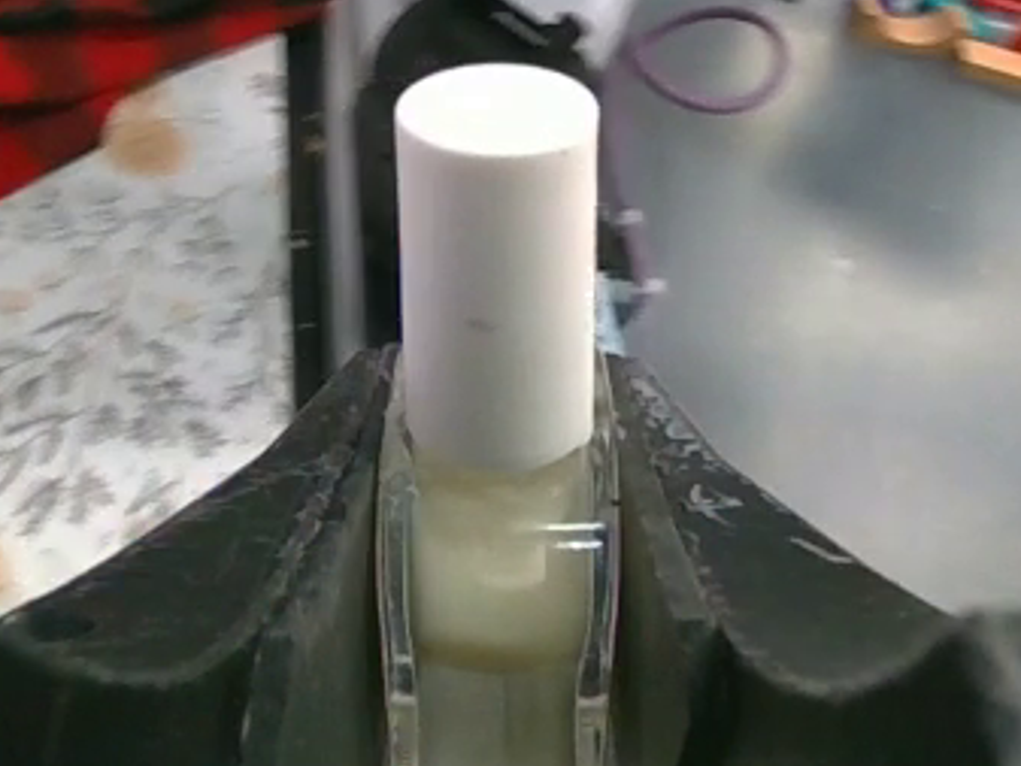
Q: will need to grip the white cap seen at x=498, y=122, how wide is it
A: The white cap seen at x=498, y=122 measures 1.5cm across.
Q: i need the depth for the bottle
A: From where the picture was taken, the bottle is about 11.0cm away.
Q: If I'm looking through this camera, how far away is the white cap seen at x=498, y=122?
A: Along the camera's viewing axis, the white cap seen at x=498, y=122 is 9.7cm out.
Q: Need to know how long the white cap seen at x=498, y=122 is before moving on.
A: The longest side of the white cap seen at x=498, y=122 is approximately 3.3cm.
